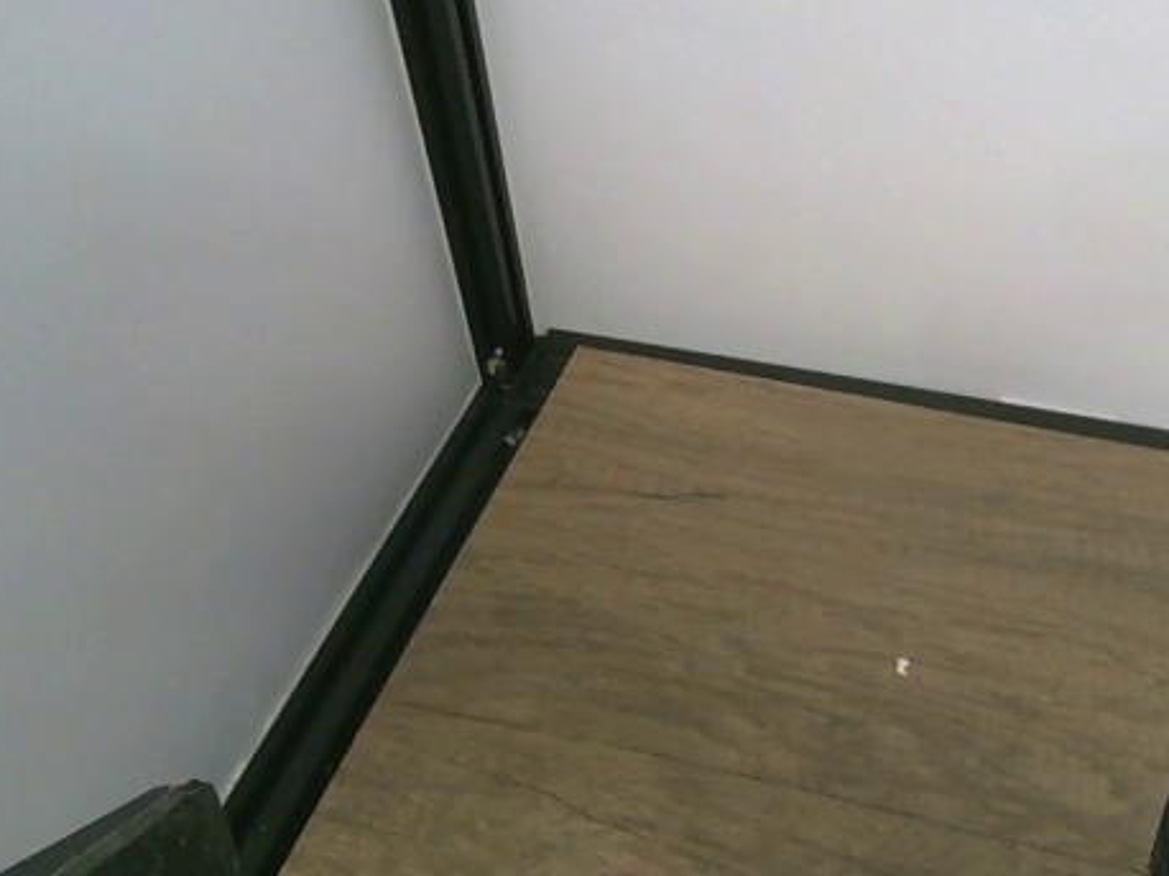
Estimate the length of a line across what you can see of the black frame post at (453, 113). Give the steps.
Physical span ≈ 3.6 cm
Opposite edges: (421, 121), (490, 104)
Span in pixels = √((490 - 421)² + (121 - 104)²) = 71 px
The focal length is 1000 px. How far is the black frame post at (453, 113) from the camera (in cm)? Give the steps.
Depth = focal length × physical span / span in pixels = 1000 × 3.6 / 71 = 50.7 cm
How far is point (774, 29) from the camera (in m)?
0.45
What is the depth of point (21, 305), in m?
0.31
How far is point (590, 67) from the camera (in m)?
0.49
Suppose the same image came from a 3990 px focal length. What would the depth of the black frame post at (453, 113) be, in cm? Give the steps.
Depth = focal length × physical span / span in pixels = 3990 × 3.6 / 71 = 202.3 cm
